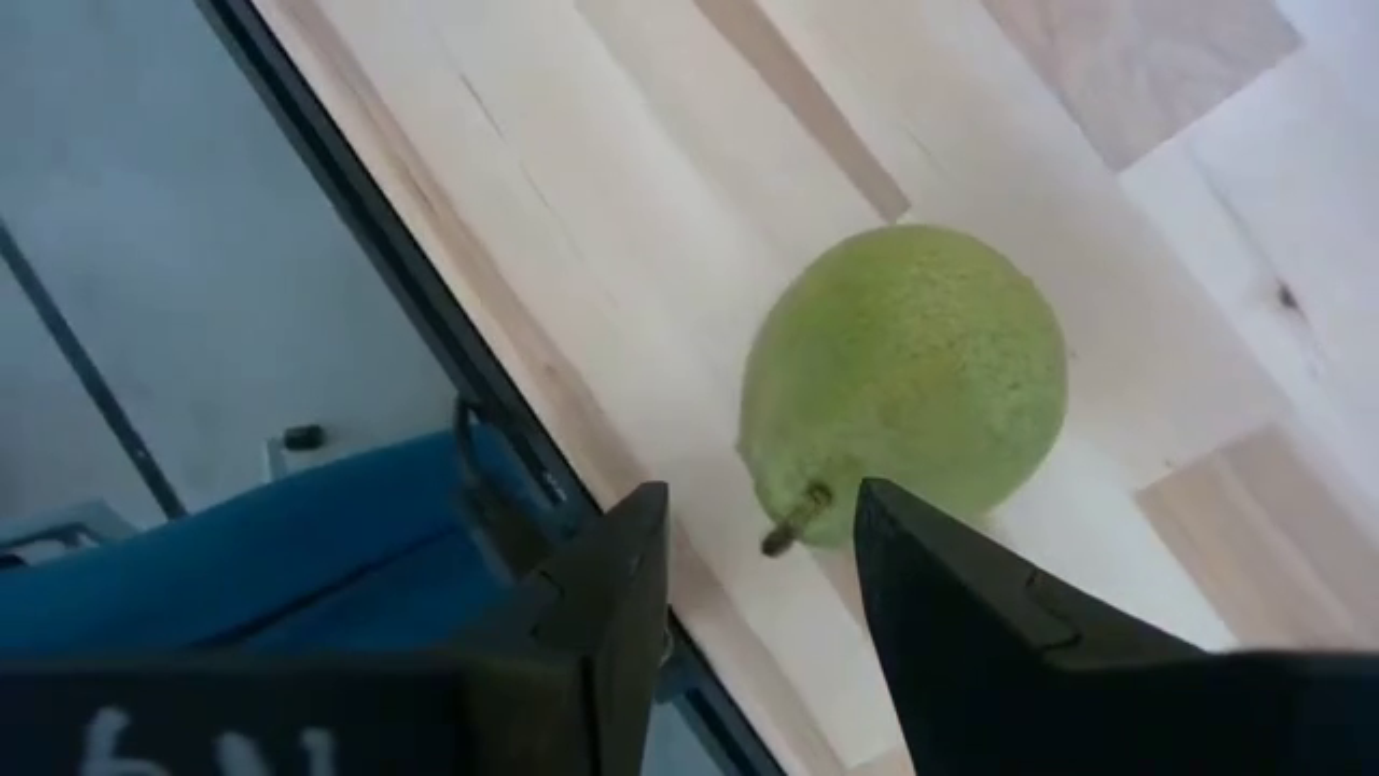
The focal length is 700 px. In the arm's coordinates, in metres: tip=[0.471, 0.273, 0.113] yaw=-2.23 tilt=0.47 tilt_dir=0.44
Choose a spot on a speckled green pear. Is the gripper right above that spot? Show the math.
Speckled green pear: at (906, 389)
Going straight down, the gripper lands at: (801, 479)
Error right in the image ≈ 0.015 m
Error up in the image ≈ 0.015 m
Image right, in the arm's axes = (cos(yaw), sin(yaw)) = (cos(-2.23), sin(-2.23)) = (-0.612, -0.790)
Image up, in the arm's axes = (-sin(yaw), cos(yaw)) = (0.790, -0.612)
Move = error right * image right + error up * image up = 0.015 * (-0.612, -0.790) + 0.015 * (0.790, -0.612) = (0.003, -0.021) m
Target = tip + move = (0.471, 0.273) + (0.003, -0.021) = (0.474, 0.252) m
Length of the move = sqrt(0.003^2 + (-0.021)^2) = 0.021 m
Lined up (within 0.02 m)? 0.021 >= 0.02, so no
